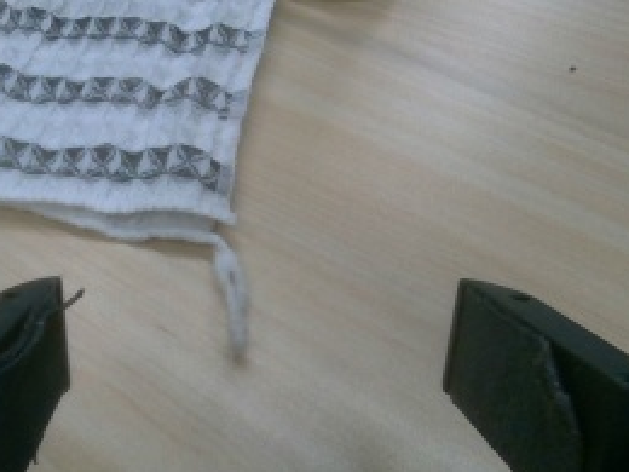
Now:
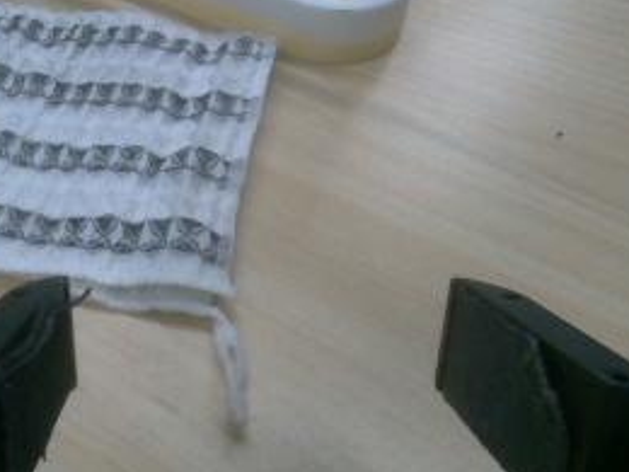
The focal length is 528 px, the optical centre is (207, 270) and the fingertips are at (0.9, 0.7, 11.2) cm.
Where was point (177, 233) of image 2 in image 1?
[177, 160]
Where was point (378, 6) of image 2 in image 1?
out of view
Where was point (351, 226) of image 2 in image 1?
[356, 157]
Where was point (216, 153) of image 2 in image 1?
[217, 84]
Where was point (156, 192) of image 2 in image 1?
[155, 122]
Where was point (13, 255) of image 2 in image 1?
[9, 184]
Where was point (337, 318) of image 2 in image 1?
[340, 246]
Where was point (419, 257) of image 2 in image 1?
[425, 189]
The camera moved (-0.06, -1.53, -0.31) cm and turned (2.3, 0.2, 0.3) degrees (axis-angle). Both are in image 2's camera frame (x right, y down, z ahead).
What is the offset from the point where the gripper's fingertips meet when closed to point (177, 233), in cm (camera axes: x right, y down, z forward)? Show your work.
Same point in image 1: (177, 160)
Lens distortion: small
With the camera's turn undone = (177, 160) rotated by (-2.3, -0.2, -0.3) degrees = (175, 182)
Parallax in y = 182 − 233 = -51 px
Pixels from centre = 182 − 270 = -88 px
Depth = (focal length × move down − pixels from centre × move ahead) ÷ parallax = (528 × (-1.53) − (-88) × (-0.31)) ÷ (-51) = (-807.84 − 27.28) ÷ (-51) = -835.12 ÷ (-51) = 16.4 cm
Right of the camera = (x − centre x) × depth ÷ focal length = (177 − 207) × 16.4 ÷ 528 = -0.9 cm
Down from the camera = (y − centre y) × depth ÷ focal length = (233 − 270) × 16.4 ÷ 528 = -1.1 cm
From the fingertips = (right, down, depth) − fingertips = (-0.9, -1.1, 16.4) − (0.9, 0.7, 11.2) = (-1.8, -1.8, 5.2) cm
Between the fingers? no
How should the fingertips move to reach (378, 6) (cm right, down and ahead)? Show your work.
Same point in image 1: out of view, so can't triangulate
Estimated depth ≈ 20.8 cm
Right of the camera = (x − centre x) × depth ÷ focal length = (378 − 207) × 20.8 ÷ 528 = 6.7 cm
Down from the camera = (y − centre y) × depth ÷ focal length = (6 − 270) × 20.8 ÷ 528 = -10.4 cm
From the fingertips = (right, down, depth) − fingertips = (6.7, -10.4, 20.8) − (0.9, 0.7, 11.2) = (5.8, -11.1, 9.6) cm
Between the fingers? no
